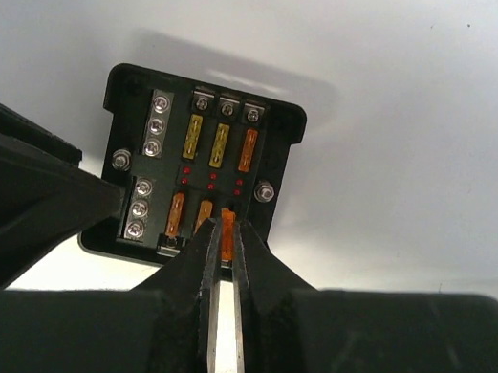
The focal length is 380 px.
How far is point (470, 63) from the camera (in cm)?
20.1
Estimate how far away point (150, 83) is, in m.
0.17
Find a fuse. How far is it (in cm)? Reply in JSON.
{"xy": [194, 129], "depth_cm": 16.6}
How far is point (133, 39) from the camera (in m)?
0.19
